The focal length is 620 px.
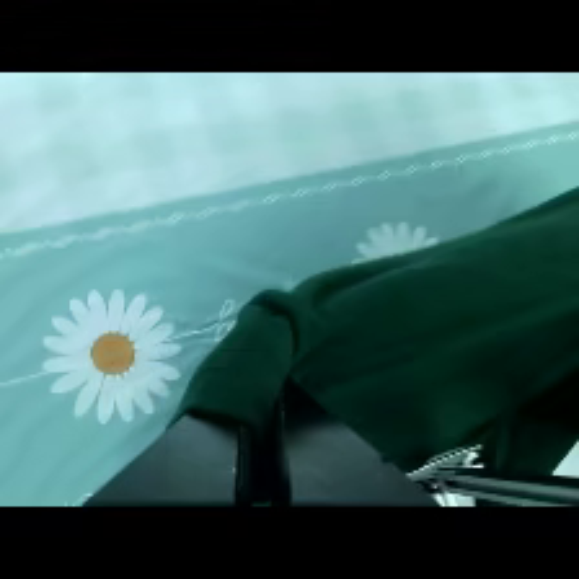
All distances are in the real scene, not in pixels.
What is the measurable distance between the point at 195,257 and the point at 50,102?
0.680ft

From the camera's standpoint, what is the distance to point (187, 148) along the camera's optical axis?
629 millimetres

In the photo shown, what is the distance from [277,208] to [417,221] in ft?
0.524

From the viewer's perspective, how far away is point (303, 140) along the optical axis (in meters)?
0.669

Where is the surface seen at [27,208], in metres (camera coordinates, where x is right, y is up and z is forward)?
(-0.222, 0.084, 0.568)

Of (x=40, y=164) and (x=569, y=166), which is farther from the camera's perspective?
(x=569, y=166)

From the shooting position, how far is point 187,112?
0.641m

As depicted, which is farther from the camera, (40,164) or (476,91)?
(476,91)

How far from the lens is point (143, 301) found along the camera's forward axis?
573 millimetres

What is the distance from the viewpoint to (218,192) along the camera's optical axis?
24.60 inches

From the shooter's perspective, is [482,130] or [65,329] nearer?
[65,329]

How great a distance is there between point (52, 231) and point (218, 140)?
192 mm

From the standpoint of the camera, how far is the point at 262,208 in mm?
633

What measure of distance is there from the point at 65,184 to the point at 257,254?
0.633 ft

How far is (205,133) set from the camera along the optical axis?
64.0 cm

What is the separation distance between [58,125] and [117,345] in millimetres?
224

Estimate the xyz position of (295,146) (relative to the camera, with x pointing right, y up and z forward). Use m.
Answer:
(0.028, 0.164, 0.664)

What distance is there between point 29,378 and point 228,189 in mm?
261

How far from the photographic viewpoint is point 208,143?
63.7cm

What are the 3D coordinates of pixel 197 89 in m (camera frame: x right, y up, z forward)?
(-0.076, 0.221, 0.652)

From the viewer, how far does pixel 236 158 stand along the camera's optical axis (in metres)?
0.641
